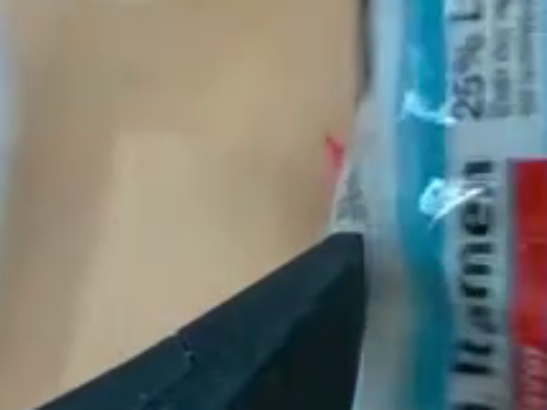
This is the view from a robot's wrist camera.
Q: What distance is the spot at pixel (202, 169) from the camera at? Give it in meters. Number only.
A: 0.293
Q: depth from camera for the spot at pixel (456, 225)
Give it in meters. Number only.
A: 0.096
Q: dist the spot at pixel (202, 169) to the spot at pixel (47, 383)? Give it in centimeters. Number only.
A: 7.9
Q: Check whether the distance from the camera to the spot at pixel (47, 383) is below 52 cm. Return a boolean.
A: true
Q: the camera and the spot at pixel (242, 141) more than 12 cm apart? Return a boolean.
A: true
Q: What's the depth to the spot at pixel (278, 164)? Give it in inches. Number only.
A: 11.6
